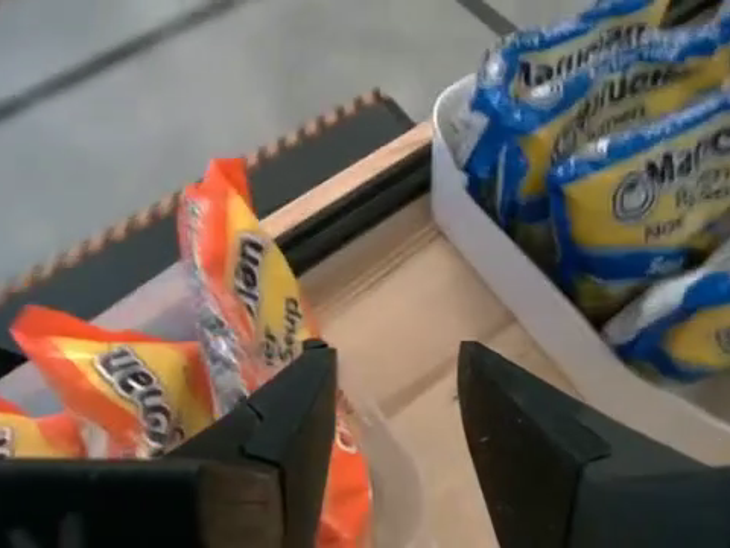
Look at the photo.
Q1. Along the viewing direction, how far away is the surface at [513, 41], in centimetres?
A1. 21.3 centimetres

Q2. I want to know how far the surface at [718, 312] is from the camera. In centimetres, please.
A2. 16.8 centimetres

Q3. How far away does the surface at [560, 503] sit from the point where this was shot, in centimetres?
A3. 6.5 centimetres

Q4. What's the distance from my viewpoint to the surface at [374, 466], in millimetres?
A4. 248 millimetres

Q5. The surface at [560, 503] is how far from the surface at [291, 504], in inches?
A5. 1.4 inches

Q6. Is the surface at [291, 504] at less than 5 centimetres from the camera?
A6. no

